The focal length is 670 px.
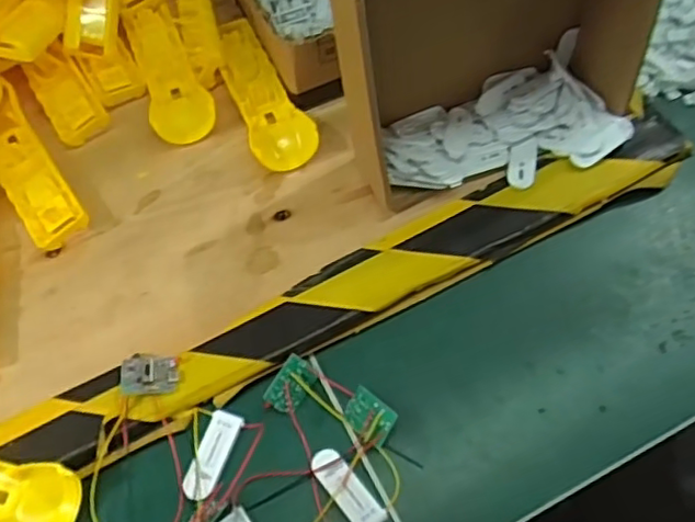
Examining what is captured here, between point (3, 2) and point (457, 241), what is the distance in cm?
41.3

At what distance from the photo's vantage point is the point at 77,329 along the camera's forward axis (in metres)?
0.482

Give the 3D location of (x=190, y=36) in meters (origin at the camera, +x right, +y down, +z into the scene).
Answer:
(-0.137, -0.195, 0.585)

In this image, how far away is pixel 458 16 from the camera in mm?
466

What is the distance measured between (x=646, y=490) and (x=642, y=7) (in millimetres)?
950

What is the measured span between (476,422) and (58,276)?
320mm

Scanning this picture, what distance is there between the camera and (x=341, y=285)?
1.567ft

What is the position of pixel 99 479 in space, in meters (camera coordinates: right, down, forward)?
(-0.160, 0.141, 0.436)

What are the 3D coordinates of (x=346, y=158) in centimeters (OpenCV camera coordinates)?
(0.0, -8.0, 52.5)

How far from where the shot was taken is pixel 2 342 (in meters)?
0.479

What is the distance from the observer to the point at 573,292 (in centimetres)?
47.9

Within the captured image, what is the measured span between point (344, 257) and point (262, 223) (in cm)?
7.0

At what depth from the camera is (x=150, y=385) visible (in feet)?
1.456

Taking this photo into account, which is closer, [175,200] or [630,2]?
[630,2]

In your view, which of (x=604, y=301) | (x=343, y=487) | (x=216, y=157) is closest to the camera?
(x=343, y=487)

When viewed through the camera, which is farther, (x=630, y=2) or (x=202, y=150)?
(x=202, y=150)

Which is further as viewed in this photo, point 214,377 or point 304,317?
point 304,317

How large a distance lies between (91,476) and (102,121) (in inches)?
11.16

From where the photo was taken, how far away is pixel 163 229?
0.514m

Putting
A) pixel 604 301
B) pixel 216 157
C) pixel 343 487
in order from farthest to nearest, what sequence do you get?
1. pixel 216 157
2. pixel 604 301
3. pixel 343 487

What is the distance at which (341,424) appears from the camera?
449mm

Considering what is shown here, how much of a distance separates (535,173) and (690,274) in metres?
0.131

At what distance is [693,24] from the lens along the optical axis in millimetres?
557
